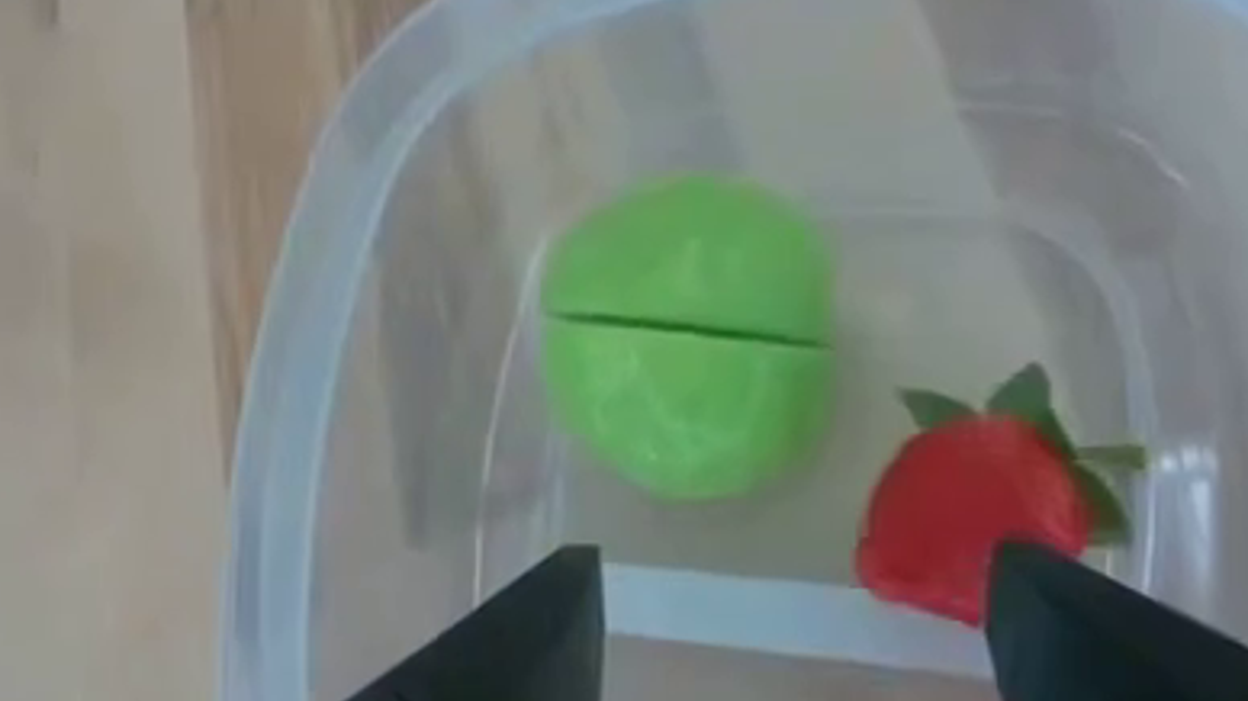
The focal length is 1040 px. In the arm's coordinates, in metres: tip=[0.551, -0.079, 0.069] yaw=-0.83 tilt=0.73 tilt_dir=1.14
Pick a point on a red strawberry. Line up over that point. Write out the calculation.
Red strawberry: pixel (985, 512)
Spot straight below the gripper: (904, 630)
Gap right in the picture ≈ 0.017 m
Gap up in the picture ≈ 0.014 m
Picture right, in the arm's axes = (cos(yaw), sin(yaw)) = (cos(-0.83), sin(-0.83)) = (0.675, -0.738)
Picture up, in the arm's axes = (-sin(yaw), cos(yaw)) = (0.738, 0.675)
Move = gap right · picture right + gap up · picture up = 0.017 · (0.675, -0.738) + 0.014 · (0.738, 0.675) = (0.022, -0.003) m
New position = tip + move = (0.551, -0.079) + (0.022, -0.003) = (0.573, -0.082) m
Length of the move = √(0.022² + (-0.003)²) = 0.022 m
Lined up before moving (within 0.02 m)? 0.022 ≥ 0.02, so no
